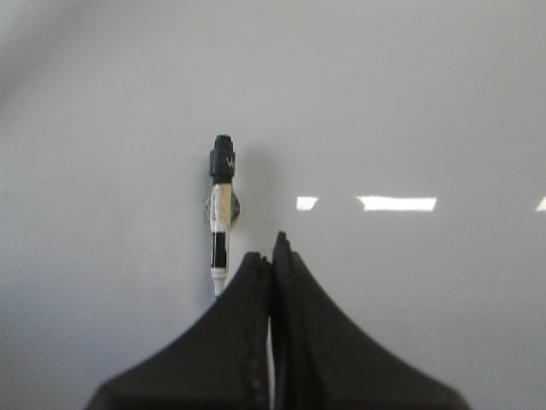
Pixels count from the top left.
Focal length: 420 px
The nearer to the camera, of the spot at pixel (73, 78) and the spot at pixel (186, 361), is the spot at pixel (186, 361).
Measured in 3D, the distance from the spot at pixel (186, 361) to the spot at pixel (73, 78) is 0.383 m.
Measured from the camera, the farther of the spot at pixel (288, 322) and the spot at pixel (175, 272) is the spot at pixel (175, 272).
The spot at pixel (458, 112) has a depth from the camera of 0.385 m.
